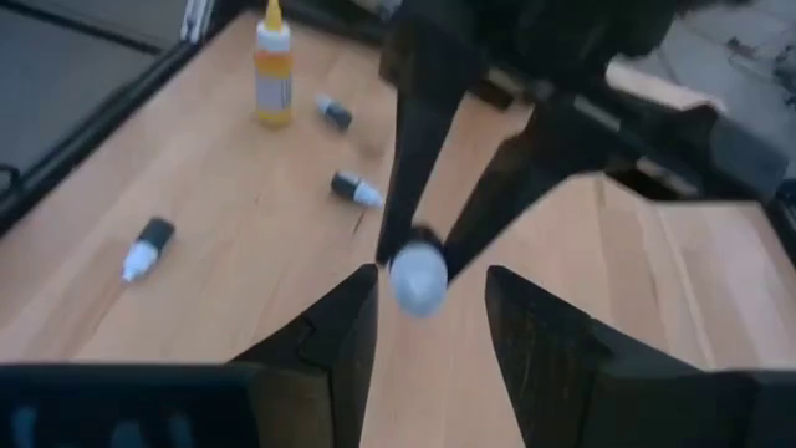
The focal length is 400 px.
what in-plane offset gets the end effector aligned with the tiny bottle at [271, 55] in the wrist cam view
(Unit: cm) Reply in plain English.
11.9 cm left and 7.0 cm up to line up with the tiny bottle at [271, 55].

What's the forward offset of the tiny bottle at [271, 55] from the fingertips along the tool axis, in cm? Reply in plain English.
27.7 cm forward.

